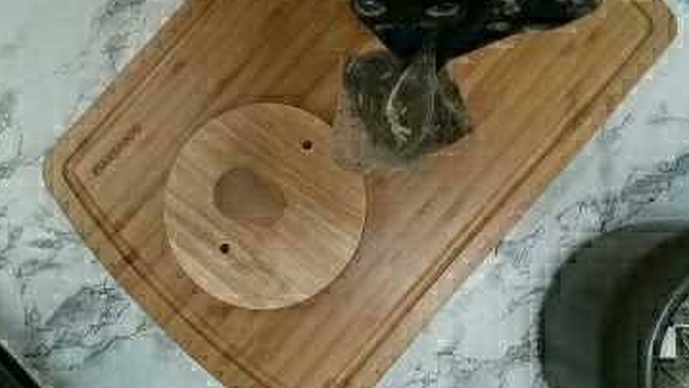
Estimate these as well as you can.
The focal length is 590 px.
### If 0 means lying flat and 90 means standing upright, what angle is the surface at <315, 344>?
approx. 3 degrees

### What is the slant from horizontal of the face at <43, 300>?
approx. 0 degrees

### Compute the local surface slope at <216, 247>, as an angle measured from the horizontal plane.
approx. 0 degrees

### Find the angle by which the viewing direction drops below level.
approx. 82 degrees

